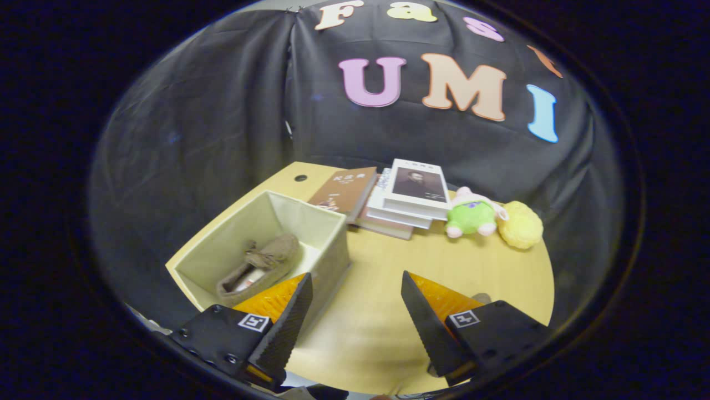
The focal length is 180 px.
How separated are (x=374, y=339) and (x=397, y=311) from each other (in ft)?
0.277

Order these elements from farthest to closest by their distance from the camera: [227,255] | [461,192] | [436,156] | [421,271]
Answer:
[436,156]
[461,192]
[421,271]
[227,255]

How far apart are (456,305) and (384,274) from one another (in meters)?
0.323

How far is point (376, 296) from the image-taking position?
343 mm

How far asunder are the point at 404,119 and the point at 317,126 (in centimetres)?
48.8

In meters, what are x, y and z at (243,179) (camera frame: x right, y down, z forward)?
(-0.582, -0.161, 0.771)

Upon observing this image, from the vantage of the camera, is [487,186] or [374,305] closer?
[374,305]

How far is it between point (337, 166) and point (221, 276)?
2.916 ft

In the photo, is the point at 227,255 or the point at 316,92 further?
the point at 316,92

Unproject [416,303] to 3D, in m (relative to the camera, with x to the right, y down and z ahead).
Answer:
(0.039, 0.075, 0.104)

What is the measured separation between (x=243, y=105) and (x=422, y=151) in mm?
926

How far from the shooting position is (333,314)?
308 millimetres

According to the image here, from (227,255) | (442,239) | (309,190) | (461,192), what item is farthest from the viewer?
(309,190)

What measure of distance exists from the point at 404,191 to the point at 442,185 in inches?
5.30

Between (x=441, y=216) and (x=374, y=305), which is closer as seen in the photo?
(x=374, y=305)

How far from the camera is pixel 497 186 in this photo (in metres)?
0.685

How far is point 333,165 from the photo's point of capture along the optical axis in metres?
1.035

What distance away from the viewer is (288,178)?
2.503 ft

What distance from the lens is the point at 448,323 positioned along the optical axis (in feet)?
0.216

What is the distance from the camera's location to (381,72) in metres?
0.609

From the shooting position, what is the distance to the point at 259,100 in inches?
26.91

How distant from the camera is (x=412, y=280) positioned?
12.4cm

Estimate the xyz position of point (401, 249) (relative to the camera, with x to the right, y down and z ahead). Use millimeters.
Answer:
(108, 123, 444)
